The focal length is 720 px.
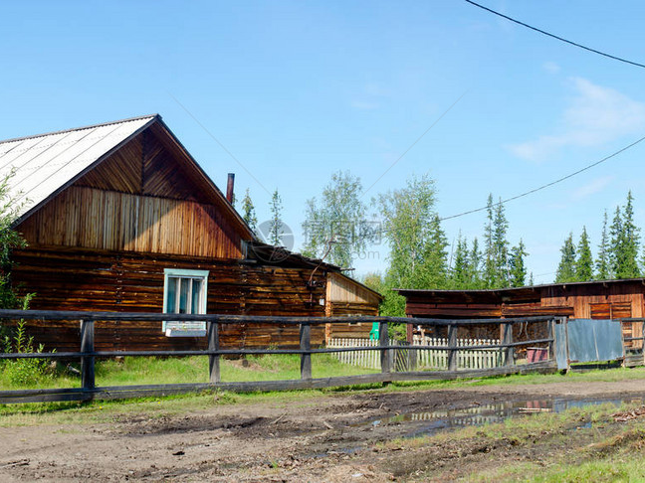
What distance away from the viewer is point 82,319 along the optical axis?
36.8ft

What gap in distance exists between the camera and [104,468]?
21.8ft

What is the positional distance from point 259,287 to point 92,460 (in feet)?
52.1

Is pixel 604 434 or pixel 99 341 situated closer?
pixel 604 434

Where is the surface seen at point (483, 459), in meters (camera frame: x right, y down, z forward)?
(1.60, 2.18, 7.14)

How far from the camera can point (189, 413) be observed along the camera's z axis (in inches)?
400

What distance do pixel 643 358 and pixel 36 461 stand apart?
72.9 feet

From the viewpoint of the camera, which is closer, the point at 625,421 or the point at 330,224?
the point at 625,421

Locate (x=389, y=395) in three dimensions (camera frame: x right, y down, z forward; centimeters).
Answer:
(123, 282, 1313)

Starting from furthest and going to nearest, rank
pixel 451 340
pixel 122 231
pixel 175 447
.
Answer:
pixel 122 231, pixel 451 340, pixel 175 447

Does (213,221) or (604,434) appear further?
(213,221)

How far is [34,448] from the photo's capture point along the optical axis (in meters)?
7.51

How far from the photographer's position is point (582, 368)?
69.3ft

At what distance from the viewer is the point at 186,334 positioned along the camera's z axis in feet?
67.3

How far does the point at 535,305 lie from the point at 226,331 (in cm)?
1815

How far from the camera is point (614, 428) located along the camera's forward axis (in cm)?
887

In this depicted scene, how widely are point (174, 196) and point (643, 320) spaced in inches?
638

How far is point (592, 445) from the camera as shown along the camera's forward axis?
768cm

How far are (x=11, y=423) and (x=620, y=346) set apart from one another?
63.5ft

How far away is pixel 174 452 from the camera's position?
737 cm

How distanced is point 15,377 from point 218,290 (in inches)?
394

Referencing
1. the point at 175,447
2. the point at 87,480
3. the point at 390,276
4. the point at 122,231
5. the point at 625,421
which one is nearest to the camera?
the point at 87,480

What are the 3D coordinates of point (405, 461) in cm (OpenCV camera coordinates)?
(81, 216, 703)
